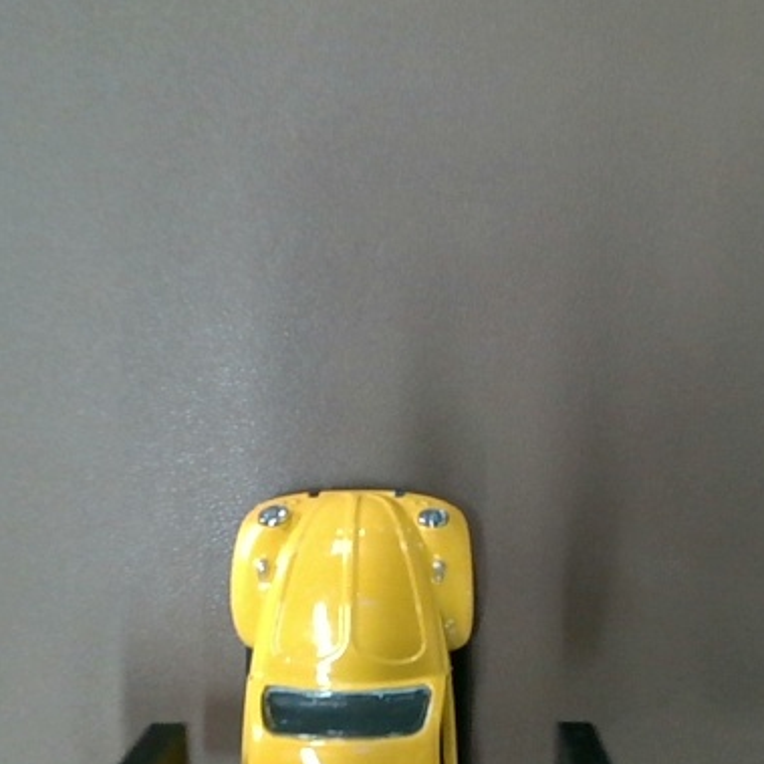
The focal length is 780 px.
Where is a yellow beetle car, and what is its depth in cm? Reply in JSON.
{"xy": [349, 579], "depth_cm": 13.7}
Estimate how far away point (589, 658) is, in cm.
16.6
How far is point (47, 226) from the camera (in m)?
0.164
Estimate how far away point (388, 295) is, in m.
0.165
